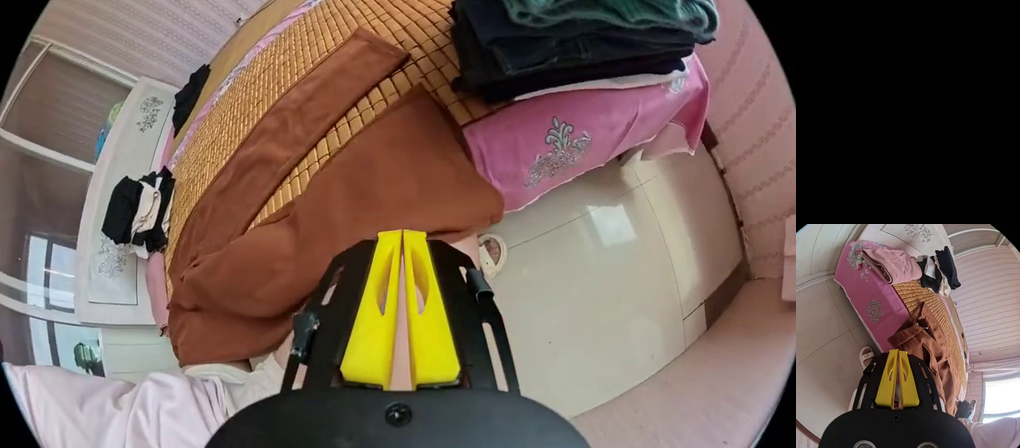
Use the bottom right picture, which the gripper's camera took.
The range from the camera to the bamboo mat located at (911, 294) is 18.8 in.
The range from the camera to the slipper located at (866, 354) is 26.4 in.
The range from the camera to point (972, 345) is 85.0 in.
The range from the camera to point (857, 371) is 23.7 in.
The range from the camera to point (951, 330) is 38.6 in.
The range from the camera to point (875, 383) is 2.6 in.
